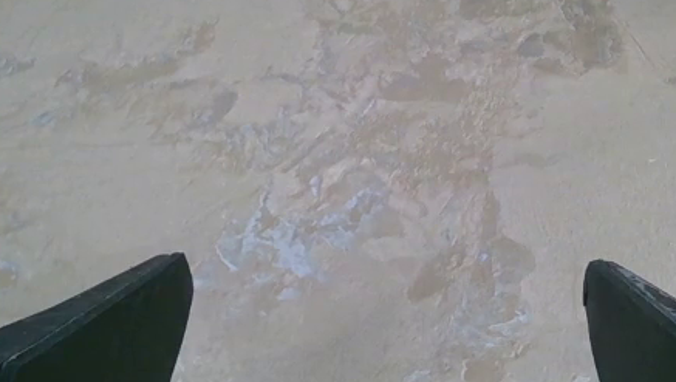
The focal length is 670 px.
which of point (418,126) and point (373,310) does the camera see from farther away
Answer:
point (418,126)
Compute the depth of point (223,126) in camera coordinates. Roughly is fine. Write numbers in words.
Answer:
twenty-nine centimetres
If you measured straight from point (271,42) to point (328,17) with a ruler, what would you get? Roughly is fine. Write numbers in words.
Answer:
three centimetres
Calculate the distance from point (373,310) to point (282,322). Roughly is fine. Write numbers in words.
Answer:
three centimetres
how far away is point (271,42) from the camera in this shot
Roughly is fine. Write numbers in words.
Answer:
thirty-one centimetres
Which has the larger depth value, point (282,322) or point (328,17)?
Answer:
point (328,17)
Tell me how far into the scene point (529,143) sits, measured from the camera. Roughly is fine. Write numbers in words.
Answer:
twenty-seven centimetres
